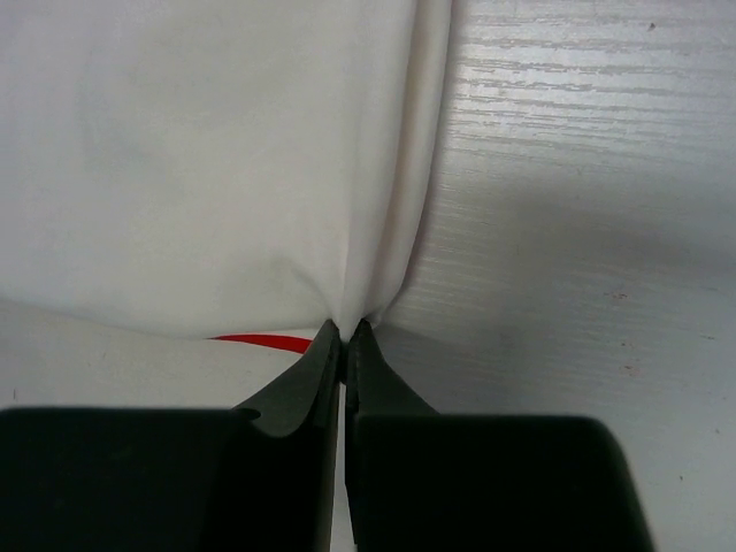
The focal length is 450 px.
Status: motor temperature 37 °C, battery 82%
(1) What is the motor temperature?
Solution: 37 °C
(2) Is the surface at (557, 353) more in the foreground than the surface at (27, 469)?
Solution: No
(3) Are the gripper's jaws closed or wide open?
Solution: The jaws are closed together, pinching the fabric between their tips.
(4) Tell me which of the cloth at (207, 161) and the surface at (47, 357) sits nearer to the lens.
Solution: cloth at (207, 161)
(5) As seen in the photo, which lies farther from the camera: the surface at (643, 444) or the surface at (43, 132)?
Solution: surface at (43, 132)
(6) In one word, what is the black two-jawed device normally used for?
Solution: Gripping
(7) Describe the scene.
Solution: A black gripper is pinching a piece of white fabric over a pale surface with a wood-grain texture. A small strip of red shows near the gripper tips, and the surface has a few small marks on it.
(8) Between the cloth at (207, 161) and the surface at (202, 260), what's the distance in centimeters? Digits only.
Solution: 3.4
